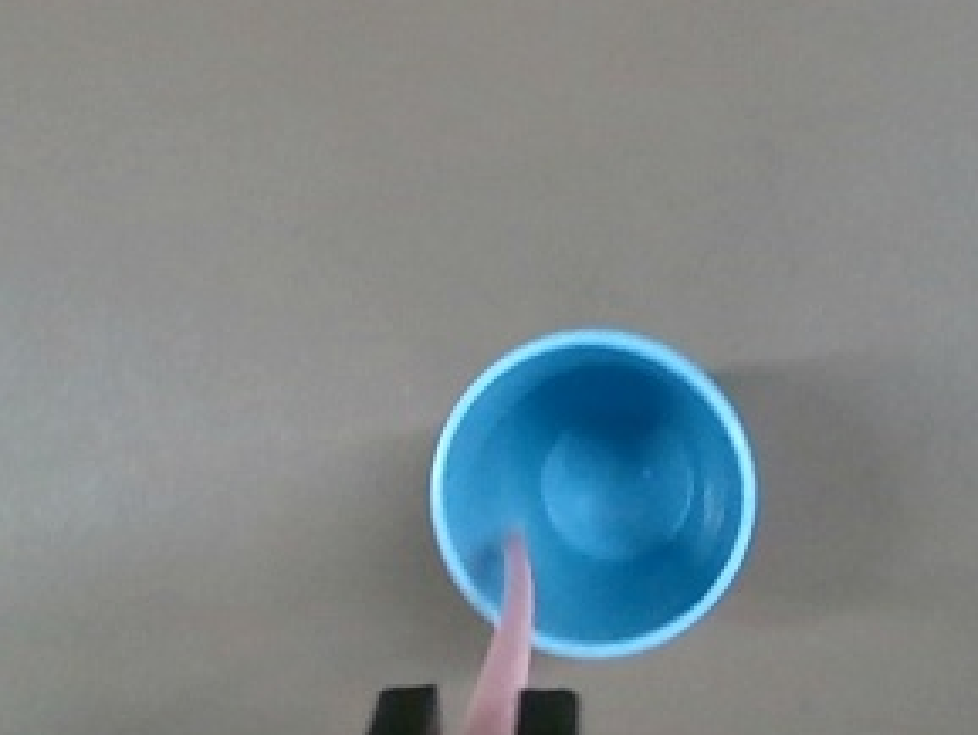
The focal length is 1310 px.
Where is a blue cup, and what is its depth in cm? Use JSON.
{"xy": [590, 445], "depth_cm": 40.2}
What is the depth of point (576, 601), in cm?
36.3
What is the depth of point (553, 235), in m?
0.418
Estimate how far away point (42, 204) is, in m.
0.440
